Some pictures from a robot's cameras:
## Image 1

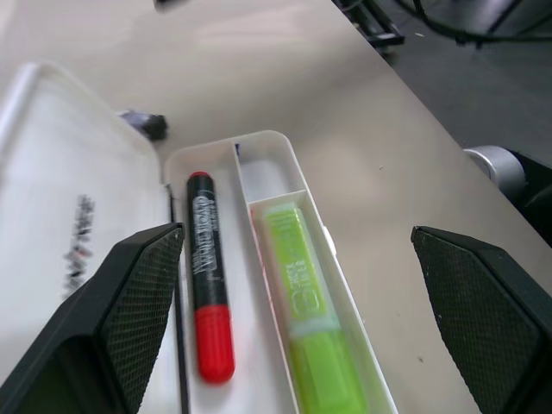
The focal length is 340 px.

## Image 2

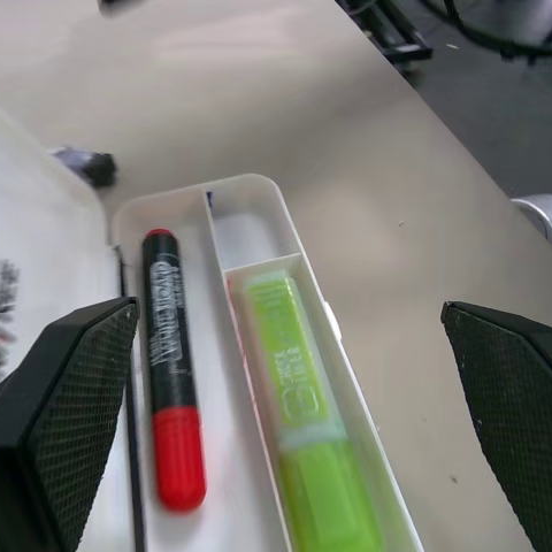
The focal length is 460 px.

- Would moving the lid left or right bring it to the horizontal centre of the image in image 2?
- Right
